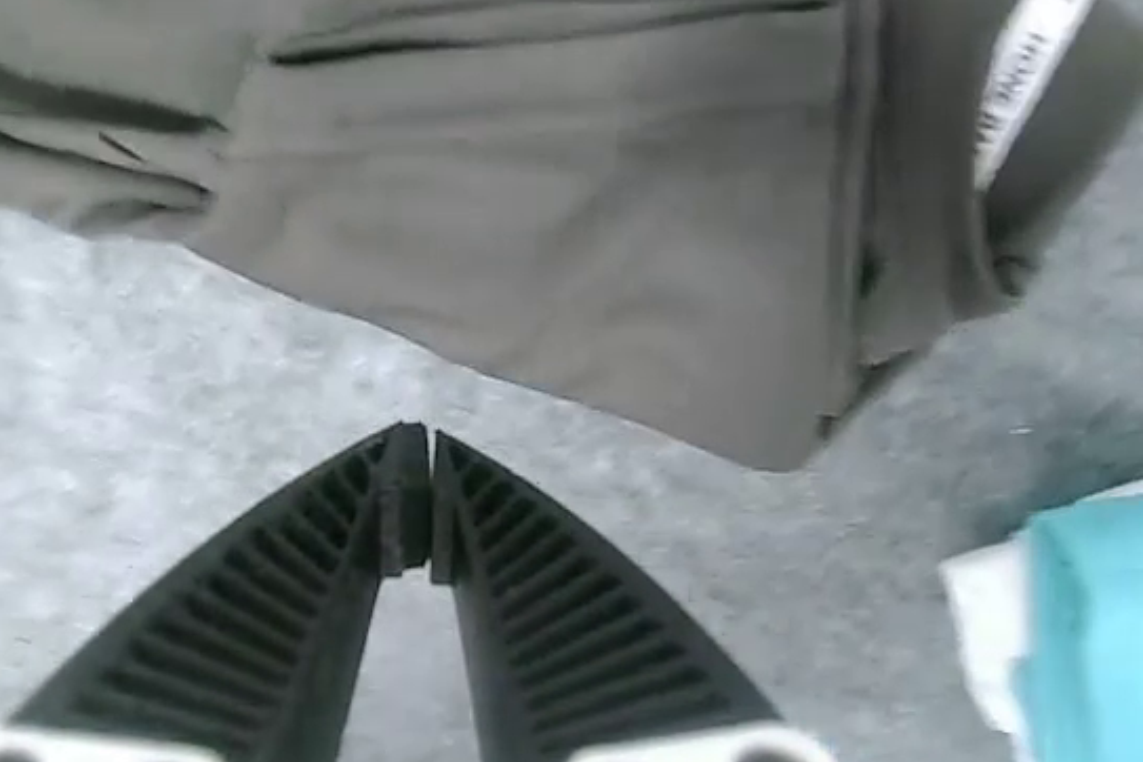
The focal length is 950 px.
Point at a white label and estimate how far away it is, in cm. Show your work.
Location: (1028, 55)
Edges: (991, 61), (1044, 88)
Size in the image = sqrt((1044 - 991)^2 + (88 - 61)^2) = 59 px
Actual size ≈ 1.2 cm
Distance from the camera = focal length * actual size / size in the image = 950 * 1.2 / 59 = 19.3 cm
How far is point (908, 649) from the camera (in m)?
0.25
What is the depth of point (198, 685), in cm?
8.4
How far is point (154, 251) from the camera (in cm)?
21.1
